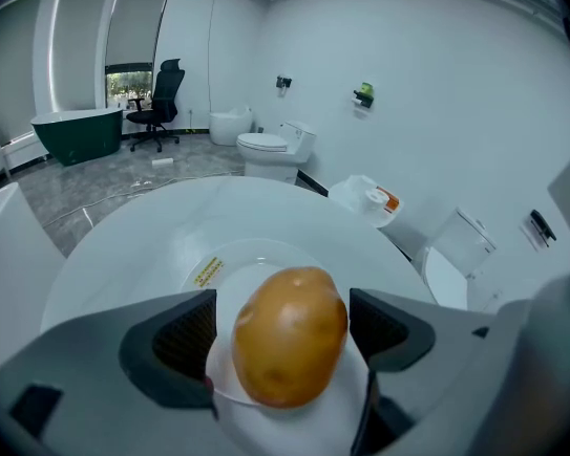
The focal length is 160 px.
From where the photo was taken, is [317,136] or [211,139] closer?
[317,136]

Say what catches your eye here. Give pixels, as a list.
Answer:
- potato (290,333)
- plate (254,264)

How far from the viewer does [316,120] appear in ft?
4.812

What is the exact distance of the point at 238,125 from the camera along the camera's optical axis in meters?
1.945

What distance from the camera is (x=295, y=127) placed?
133.4 centimetres

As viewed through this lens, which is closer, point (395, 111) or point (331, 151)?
point (395, 111)

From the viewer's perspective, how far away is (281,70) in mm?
1503

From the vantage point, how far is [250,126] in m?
2.093

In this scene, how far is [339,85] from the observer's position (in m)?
1.145

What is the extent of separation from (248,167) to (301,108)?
991mm

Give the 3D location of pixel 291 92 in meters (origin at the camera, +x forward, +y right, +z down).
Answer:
(1.546, 0.073, -1.655)

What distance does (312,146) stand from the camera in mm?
1399

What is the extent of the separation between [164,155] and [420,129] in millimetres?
2548

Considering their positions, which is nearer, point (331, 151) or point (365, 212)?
point (365, 212)

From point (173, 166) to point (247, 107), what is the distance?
135.9cm

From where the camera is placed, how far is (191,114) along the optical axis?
1.945 metres

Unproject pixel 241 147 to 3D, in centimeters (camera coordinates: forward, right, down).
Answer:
(119.4, -36.2, -67.0)

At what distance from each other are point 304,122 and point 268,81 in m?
1.009
